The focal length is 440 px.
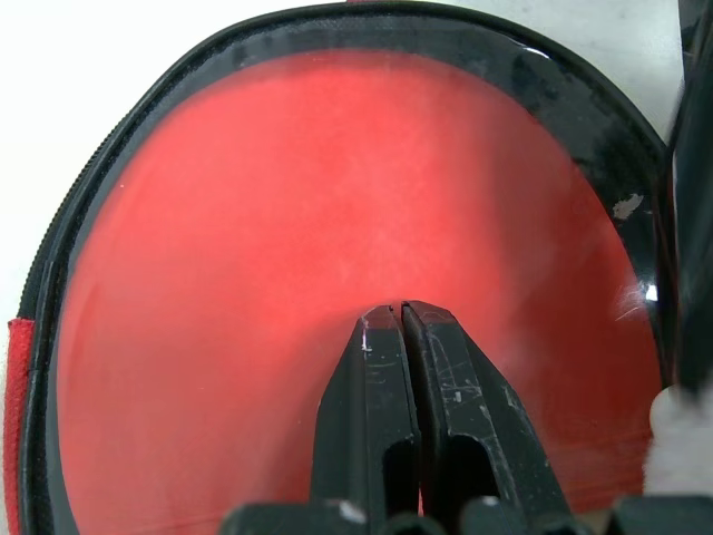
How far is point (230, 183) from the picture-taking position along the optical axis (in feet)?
0.38

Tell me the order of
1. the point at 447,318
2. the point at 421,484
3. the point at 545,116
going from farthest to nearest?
the point at 545,116
the point at 447,318
the point at 421,484

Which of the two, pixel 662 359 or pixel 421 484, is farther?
pixel 662 359

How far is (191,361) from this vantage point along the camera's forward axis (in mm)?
100

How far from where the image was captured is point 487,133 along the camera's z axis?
120mm

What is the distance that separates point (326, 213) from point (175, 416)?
6.0 centimetres

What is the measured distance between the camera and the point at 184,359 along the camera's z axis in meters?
0.10

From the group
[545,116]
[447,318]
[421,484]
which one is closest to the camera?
[421,484]

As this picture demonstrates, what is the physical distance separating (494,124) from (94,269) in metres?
0.11

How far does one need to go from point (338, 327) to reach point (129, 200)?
6.3cm

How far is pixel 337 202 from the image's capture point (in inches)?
4.56

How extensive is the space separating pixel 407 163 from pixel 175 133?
6.4 centimetres

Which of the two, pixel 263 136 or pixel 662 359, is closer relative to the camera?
pixel 662 359

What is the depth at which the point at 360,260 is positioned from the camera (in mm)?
110

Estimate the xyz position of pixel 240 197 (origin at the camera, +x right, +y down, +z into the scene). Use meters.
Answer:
(-0.031, -0.020, 0.116)

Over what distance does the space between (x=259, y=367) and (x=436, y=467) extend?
0.05 metres

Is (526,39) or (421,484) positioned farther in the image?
(526,39)

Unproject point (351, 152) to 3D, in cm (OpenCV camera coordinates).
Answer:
(-0.2, -3.3, 12.1)

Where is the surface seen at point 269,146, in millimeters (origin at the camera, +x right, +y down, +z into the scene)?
(-25, -35, 122)

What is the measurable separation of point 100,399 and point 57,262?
1.40 inches

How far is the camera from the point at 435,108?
123 mm

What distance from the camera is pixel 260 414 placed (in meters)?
0.10

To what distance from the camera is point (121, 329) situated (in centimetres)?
10.2
